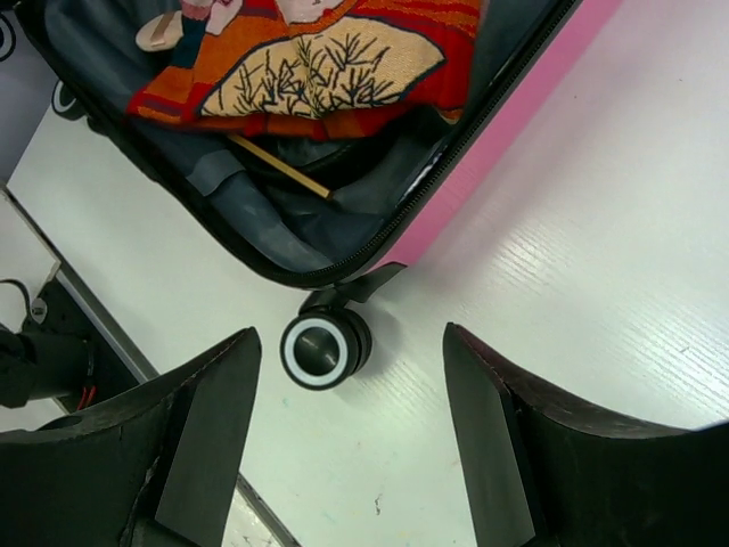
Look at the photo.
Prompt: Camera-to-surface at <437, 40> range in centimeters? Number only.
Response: 24.0

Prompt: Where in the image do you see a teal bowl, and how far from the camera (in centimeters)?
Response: can't see any teal bowl

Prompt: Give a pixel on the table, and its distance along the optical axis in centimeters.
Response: <592, 285>, 29.9 centimetres

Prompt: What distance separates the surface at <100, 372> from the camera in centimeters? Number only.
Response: 44.3

